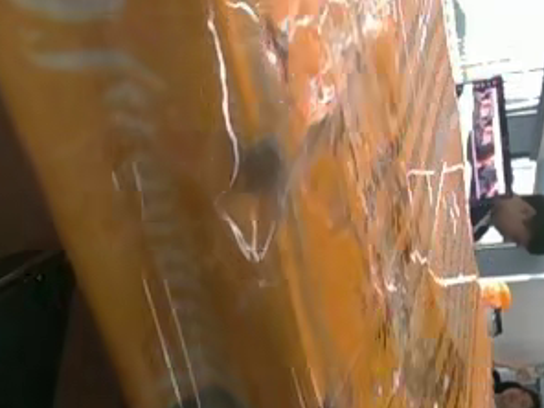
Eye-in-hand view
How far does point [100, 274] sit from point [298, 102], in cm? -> About 2.5 centimeters
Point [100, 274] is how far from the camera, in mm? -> About 66 millimeters
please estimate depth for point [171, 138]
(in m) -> About 0.061 meters
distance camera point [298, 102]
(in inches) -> About 2.8 inches
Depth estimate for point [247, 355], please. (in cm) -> About 6.7 centimeters
